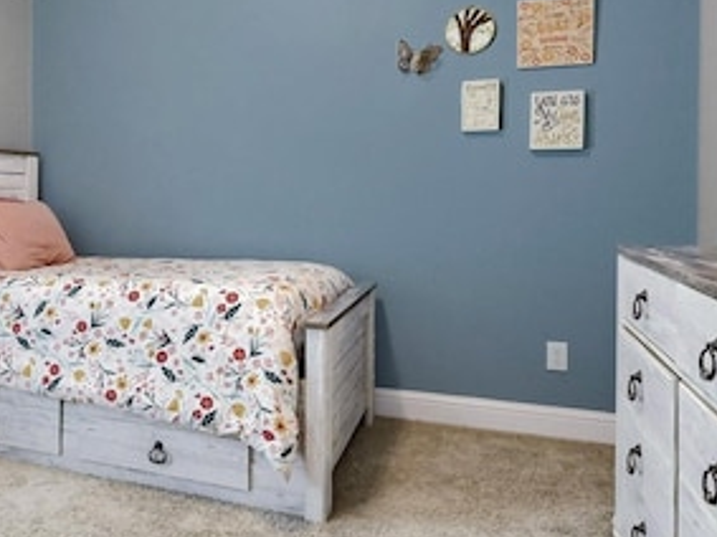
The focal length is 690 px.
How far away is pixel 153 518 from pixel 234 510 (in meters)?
0.26

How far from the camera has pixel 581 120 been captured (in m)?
3.01

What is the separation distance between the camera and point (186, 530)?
2.11 metres

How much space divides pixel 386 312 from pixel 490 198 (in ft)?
2.19

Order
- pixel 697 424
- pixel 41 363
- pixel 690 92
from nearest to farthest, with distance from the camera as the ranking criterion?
1. pixel 697 424
2. pixel 41 363
3. pixel 690 92

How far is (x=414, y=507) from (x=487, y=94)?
1669mm

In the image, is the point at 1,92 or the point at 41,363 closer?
the point at 41,363

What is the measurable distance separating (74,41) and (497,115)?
7.07 ft

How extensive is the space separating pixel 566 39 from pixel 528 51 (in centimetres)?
14

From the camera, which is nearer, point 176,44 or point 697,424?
point 697,424

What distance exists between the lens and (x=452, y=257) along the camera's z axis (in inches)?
126

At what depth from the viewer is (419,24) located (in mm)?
3082

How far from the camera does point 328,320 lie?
2.30m

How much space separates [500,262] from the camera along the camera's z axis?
3.16 meters

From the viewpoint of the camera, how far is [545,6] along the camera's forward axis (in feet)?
9.78

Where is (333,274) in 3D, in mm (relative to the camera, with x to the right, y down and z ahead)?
(-124, 18, 2888)

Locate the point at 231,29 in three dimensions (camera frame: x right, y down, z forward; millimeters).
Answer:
(-614, -1168, 3218)

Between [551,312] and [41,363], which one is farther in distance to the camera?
[551,312]

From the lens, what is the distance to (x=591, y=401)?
10.3ft

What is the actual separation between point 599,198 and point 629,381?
49.1 inches

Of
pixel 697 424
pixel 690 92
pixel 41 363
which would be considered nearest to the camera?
pixel 697 424

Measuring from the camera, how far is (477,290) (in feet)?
10.5

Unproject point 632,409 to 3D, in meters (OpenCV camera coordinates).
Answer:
(0.64, 0.34, 1.98)
